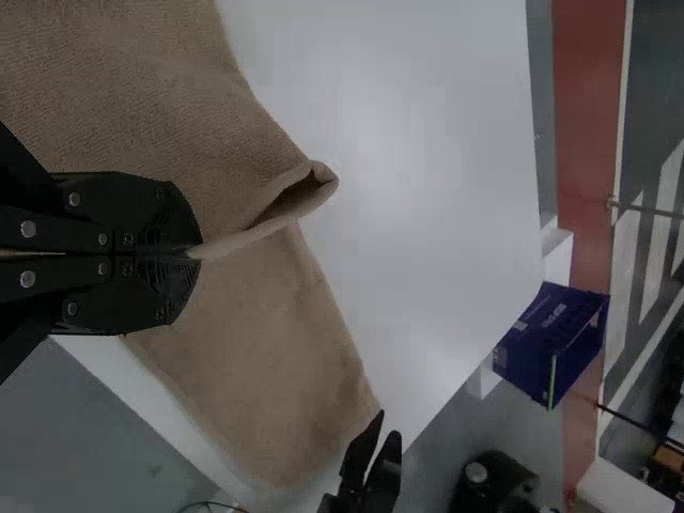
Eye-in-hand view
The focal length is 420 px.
### Which lies at the greater depth: the spot at pixel <652, 249> or the spot at pixel <669, 400>?
spot at pixel <669, 400>

### the depth at the spot at pixel <569, 238> in meters? A rough figure will do.
2.3

### Report the depth value at the spot at pixel <316, 454>. Report lengths in meters. A rough figure will do.
0.5

### how far apart the spot at pixel <559, 70> and the spot at pixel <569, 238>
Report lengths in meters. A rough figure will do.
0.9

### What's the depth of the spot at pixel <517, 356> in this frame in meters? A rough figure will do.
2.1

